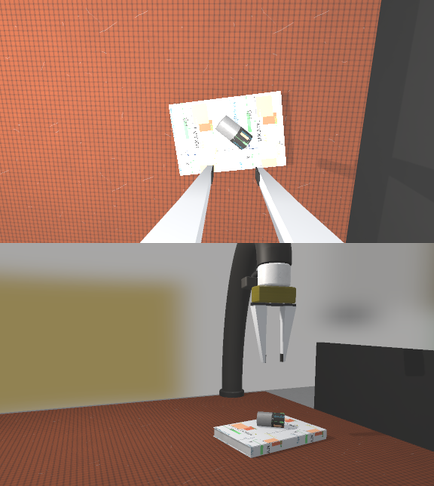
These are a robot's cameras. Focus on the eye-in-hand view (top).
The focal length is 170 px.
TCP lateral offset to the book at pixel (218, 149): Left 2.4 centimetres.
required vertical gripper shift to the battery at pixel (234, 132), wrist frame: Up 1.7 centimetres.
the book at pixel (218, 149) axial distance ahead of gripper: 15.1 centimetres.
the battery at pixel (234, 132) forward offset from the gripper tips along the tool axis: 11.7 centimetres.
